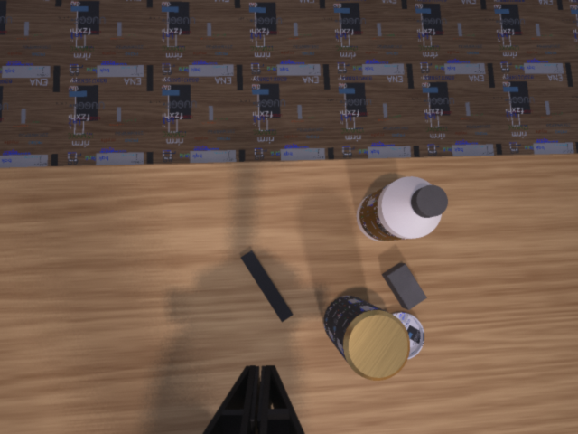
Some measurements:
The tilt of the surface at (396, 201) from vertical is 35 deg.
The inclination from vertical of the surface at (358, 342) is 90 deg.
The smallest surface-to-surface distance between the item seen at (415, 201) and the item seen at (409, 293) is 3.3 centimeters.
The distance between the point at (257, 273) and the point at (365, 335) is 16.6 centimeters.
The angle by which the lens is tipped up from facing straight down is 7 deg.
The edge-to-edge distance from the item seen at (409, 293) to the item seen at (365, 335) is 3.8 centimeters.
